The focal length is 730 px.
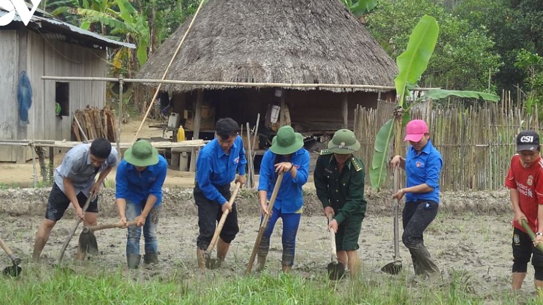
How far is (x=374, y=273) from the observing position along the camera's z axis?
22.1 feet

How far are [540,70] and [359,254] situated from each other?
10.5 m

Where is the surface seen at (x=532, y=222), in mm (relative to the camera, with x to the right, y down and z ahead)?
(2091, 564, 5831)

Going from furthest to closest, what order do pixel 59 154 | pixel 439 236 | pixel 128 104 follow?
1. pixel 128 104
2. pixel 59 154
3. pixel 439 236

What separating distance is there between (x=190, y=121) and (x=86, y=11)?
619cm

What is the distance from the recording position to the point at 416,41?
7.89m

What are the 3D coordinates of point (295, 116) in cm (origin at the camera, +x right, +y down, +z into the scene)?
(52, -79, 1579)

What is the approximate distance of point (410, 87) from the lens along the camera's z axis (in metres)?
8.06

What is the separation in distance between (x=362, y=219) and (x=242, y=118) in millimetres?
9981

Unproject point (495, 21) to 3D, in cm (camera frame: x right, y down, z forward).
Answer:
(567, -332, 1849)

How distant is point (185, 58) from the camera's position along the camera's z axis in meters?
15.0

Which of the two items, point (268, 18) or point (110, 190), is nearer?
point (110, 190)

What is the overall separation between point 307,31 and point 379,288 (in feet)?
33.1

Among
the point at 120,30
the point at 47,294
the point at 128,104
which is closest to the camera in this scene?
the point at 47,294

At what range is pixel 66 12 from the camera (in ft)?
82.9

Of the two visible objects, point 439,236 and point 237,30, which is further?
point 237,30

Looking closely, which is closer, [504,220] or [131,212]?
[131,212]

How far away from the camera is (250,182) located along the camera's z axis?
11072 millimetres

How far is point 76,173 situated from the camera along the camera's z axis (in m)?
6.68

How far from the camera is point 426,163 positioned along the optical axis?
6.52m

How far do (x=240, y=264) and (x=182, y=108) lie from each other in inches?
380

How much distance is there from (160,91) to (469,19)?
10.9 m

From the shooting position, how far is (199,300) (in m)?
5.19
